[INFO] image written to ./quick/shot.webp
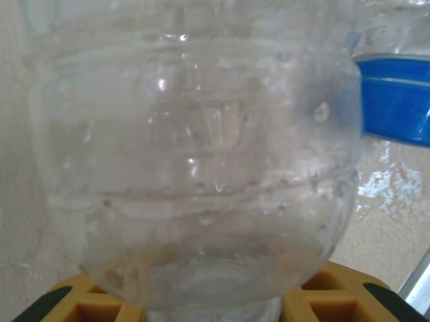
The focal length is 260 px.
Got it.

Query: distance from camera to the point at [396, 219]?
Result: About 9.2 centimeters
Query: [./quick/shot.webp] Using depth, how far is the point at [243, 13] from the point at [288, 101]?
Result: About 3.2 centimeters
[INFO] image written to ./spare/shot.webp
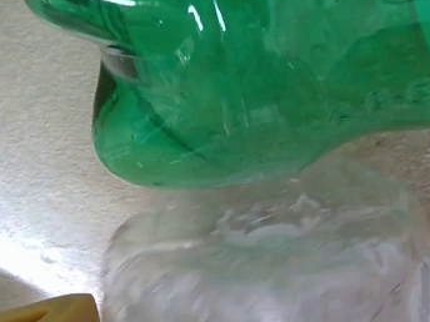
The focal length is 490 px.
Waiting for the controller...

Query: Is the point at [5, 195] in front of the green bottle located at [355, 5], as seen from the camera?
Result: No
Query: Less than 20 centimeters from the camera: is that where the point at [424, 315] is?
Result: Yes
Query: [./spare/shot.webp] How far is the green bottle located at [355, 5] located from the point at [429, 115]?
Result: About 2.3 centimeters
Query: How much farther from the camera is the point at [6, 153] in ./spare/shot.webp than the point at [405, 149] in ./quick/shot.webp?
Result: 3.5 centimeters
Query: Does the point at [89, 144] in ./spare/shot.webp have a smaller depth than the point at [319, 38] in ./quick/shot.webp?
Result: No
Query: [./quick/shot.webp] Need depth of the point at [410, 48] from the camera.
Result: About 8.6 centimeters
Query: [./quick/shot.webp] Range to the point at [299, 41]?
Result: About 8.5 centimeters
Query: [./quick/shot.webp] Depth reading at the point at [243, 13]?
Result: About 8.5 centimeters
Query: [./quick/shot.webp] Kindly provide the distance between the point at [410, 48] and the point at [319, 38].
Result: About 3.1 centimeters
